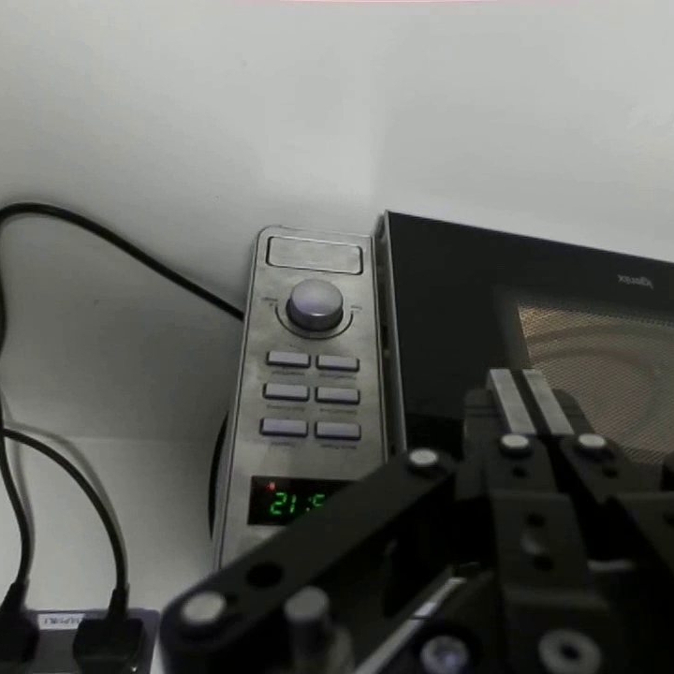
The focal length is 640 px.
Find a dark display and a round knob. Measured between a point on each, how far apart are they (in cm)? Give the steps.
Dark display: pixel (285, 497), depth ≈ 29.9 cm
Round knob: pixel (314, 302), depth ≈ 36.5 cm
Offset in the image plane ≈ 9.4 cm
Depth offset = 36.5 - 29.9 = 6.6 cm
Total distance = sqrt(offset in the image plane^2 + depth offset^2) = sqrt(9.4^2 + 6.6^2) = 11.5 cm
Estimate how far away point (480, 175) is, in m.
0.417
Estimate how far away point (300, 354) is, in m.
0.353
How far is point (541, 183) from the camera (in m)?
0.425
